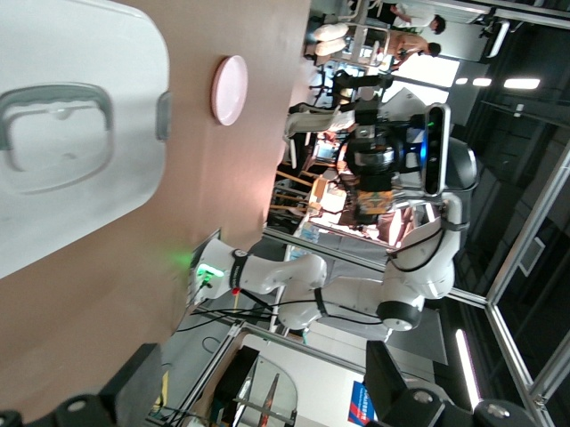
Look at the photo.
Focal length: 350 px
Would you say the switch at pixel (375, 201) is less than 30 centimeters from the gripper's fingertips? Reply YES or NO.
NO
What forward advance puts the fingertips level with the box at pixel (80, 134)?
19.4 centimeters
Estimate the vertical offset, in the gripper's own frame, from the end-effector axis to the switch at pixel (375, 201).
5.6 centimeters up
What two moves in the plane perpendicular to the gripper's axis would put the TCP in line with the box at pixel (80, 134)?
20.0 centimeters left, 12.9 centimeters up
